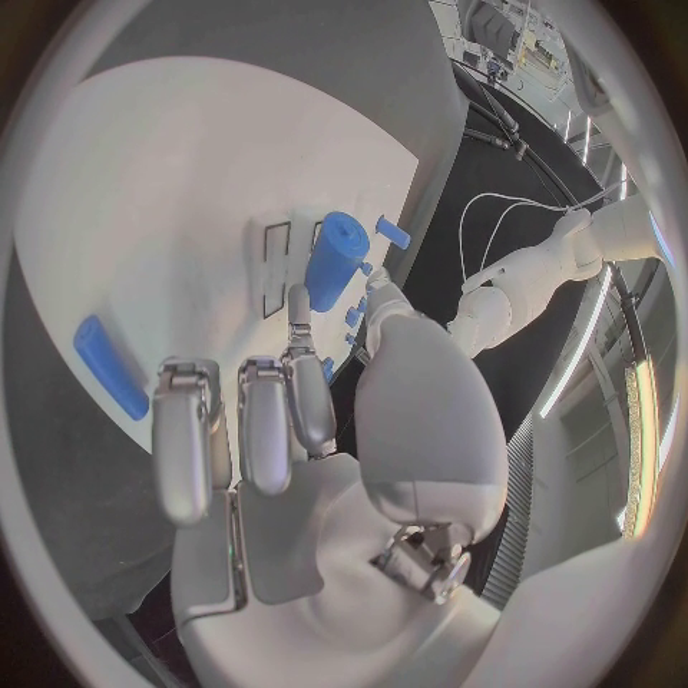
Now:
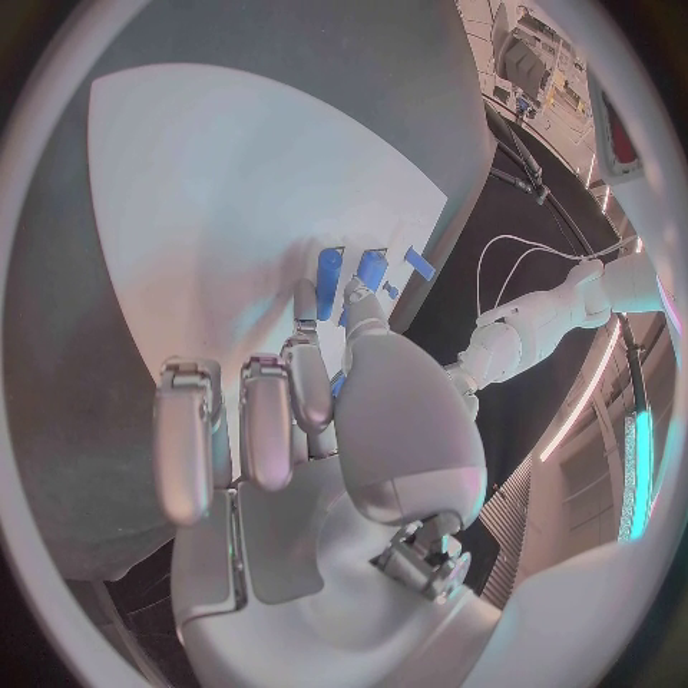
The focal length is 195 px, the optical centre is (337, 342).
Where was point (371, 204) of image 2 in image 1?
[325, 173]
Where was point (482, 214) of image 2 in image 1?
[459, 176]
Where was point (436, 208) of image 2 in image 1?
[408, 173]
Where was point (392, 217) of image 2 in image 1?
[353, 185]
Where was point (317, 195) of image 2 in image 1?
[251, 174]
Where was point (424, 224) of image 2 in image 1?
[396, 190]
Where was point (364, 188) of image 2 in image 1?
[312, 156]
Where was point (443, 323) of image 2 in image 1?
[429, 292]
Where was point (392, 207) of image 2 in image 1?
[352, 174]
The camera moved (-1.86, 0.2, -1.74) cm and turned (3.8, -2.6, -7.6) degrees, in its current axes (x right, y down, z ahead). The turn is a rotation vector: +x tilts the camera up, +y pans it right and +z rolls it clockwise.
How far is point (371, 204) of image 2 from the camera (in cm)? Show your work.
In image 1: (325, 173)
Lens distortion: too large to triangulate
Estimated depth: about 13.8 cm
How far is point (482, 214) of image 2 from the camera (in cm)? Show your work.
In image 1: (459, 176)
Lens distortion: too large to triangulate
Estimated depth: about 50.0 cm
